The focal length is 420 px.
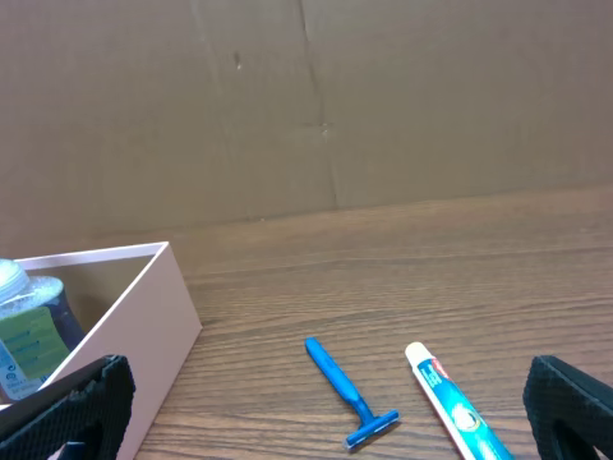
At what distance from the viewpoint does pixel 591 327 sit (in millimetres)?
330

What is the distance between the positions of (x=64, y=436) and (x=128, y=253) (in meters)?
0.35

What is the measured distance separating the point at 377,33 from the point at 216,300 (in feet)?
1.26

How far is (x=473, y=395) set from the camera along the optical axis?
29.7cm

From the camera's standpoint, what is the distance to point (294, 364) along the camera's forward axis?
0.36m

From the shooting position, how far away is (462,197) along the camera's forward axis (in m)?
0.60

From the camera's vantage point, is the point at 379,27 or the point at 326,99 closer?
the point at 379,27

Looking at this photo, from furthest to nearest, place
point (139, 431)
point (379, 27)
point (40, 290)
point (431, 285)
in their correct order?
point (379, 27)
point (431, 285)
point (40, 290)
point (139, 431)

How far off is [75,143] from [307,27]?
407 millimetres

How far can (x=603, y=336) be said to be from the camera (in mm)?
320

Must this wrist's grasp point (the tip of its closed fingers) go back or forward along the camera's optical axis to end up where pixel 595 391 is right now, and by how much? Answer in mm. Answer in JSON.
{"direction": "back", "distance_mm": 23}

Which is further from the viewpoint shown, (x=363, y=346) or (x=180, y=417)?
(x=363, y=346)

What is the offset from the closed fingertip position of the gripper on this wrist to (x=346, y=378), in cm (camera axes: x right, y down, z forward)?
(2.7, 7.9, 22.0)

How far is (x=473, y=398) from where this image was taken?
29.4 cm

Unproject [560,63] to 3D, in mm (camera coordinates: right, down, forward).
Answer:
(318, -209, 501)

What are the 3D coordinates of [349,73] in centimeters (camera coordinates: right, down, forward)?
(5.8, -20.9, 54.9)

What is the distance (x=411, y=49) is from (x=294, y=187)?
254 mm

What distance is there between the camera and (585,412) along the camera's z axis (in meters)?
0.07

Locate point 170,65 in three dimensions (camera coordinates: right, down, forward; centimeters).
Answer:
(-18.9, -22.9, 58.2)

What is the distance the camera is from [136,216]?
27.94 inches

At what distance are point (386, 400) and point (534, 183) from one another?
42.2cm

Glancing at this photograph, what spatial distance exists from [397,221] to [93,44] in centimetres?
49.1

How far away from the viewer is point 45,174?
0.70m

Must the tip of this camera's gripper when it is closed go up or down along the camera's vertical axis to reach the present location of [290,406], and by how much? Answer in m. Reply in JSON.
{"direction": "down", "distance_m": 0.103}

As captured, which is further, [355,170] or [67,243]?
[67,243]

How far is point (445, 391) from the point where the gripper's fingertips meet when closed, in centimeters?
21.9

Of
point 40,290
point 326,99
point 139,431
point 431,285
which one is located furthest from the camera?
point 326,99
